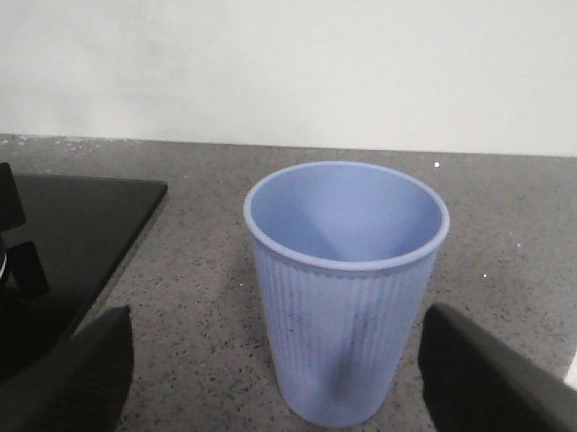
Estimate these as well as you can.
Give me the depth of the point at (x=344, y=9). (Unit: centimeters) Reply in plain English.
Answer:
Roughly 43.3 centimeters from the viewpoint.
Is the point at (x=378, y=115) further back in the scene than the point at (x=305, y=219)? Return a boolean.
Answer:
true
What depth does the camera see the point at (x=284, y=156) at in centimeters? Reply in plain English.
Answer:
48.8 centimeters, roughly.
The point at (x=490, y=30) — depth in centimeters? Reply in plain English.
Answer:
It's 43.1 centimeters away.
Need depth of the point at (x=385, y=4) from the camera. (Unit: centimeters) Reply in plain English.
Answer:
42.8 centimeters or so.
